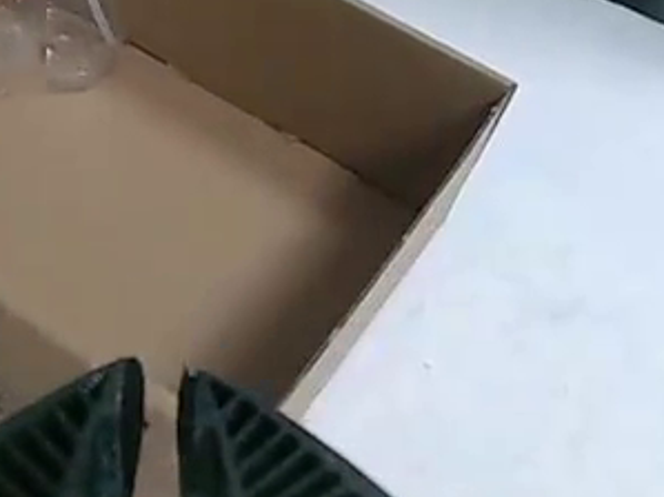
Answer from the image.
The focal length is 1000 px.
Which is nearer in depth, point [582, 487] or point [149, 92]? point [582, 487]
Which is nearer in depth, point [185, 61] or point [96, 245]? point [96, 245]
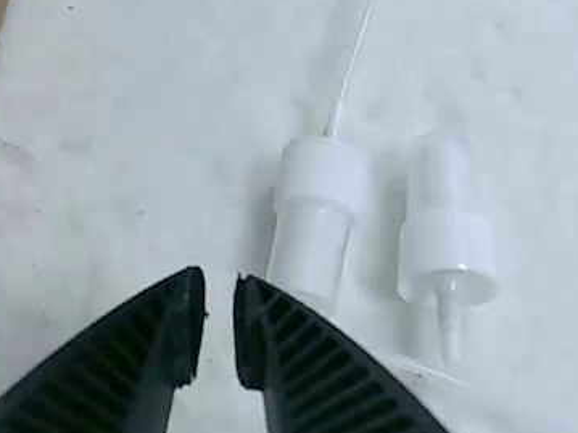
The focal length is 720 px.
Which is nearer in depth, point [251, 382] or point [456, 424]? point [251, 382]
